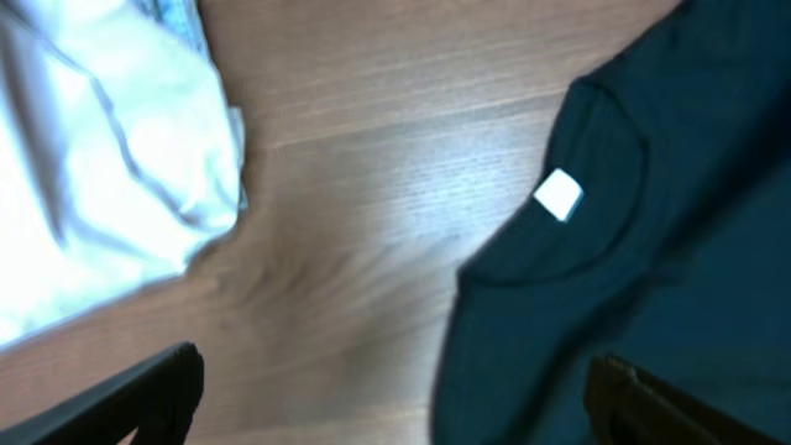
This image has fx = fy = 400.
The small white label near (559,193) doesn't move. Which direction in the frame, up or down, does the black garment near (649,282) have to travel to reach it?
Up.
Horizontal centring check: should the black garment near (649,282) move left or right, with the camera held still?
Left.
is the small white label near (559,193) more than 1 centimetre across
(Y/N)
Y.
